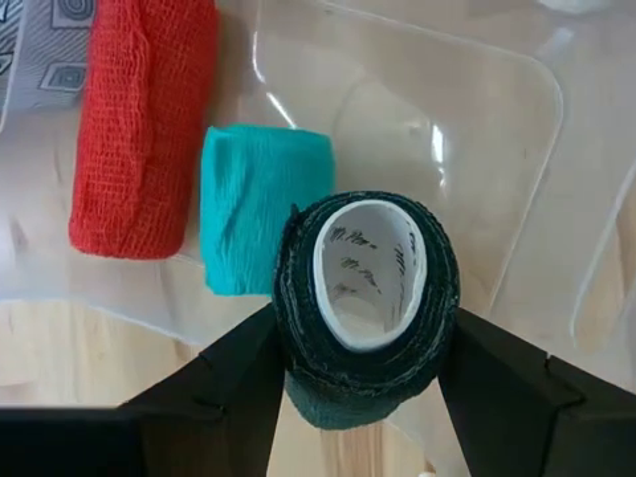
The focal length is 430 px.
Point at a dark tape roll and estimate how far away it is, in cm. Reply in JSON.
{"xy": [347, 384], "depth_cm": 8.1}
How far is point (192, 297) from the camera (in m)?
0.192
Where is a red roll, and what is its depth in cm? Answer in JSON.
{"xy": [153, 41], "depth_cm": 14.2}
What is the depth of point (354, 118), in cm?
17.5
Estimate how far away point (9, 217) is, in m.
0.200
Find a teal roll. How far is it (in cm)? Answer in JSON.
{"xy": [268, 164], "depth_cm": 12.9}
